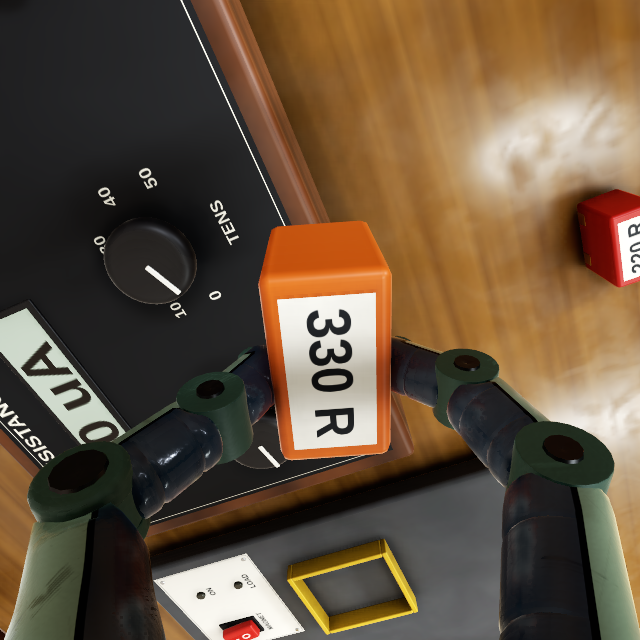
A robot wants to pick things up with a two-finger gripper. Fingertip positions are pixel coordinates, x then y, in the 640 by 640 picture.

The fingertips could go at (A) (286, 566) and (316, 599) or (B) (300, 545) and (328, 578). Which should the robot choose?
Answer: B

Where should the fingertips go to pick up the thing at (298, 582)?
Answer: [[366, 566], [422, 560]]

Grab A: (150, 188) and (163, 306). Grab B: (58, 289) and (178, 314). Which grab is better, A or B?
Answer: A

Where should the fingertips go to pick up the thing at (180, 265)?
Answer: [[100, 198], [216, 298]]

